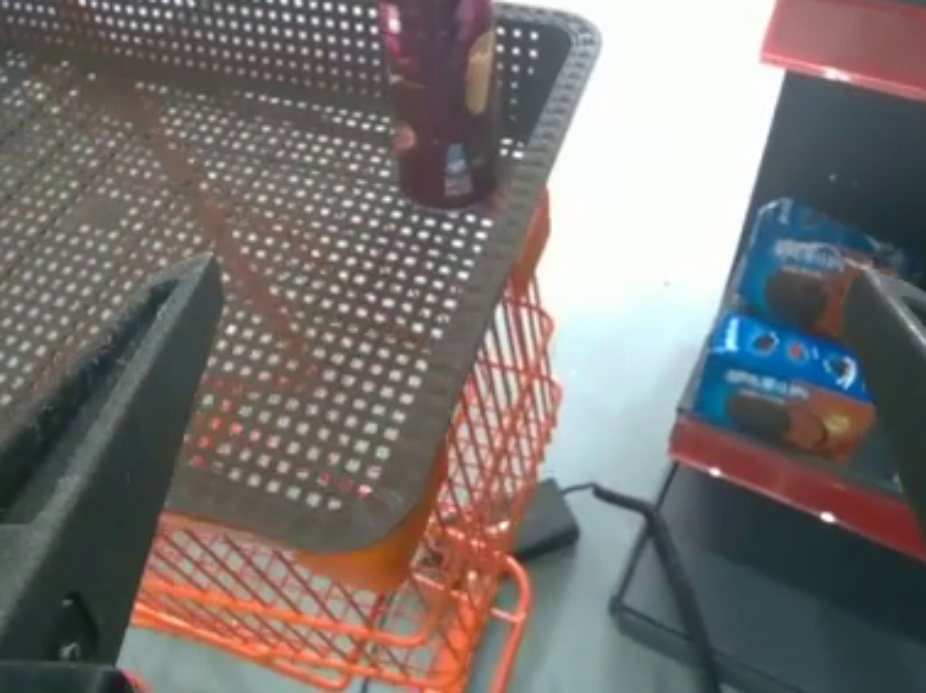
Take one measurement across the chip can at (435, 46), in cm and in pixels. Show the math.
Actual size ≈ 5.5 cm
Opposite edges: (385, 48), (492, 44)
Size in pixels = √((492 − 385)² + (48 − 44)²) = 107 px
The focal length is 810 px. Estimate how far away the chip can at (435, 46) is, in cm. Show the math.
Distance = focal length × actual size / size in pixels = 810 × 5.5 / 107 = 41.6 cm
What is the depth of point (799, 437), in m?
0.662
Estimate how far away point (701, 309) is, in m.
1.352
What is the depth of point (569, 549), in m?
1.092
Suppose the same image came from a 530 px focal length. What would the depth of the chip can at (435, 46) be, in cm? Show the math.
Distance = focal length × actual size / size in pixels = 530 × 5.5 / 107 = 27.2 cm
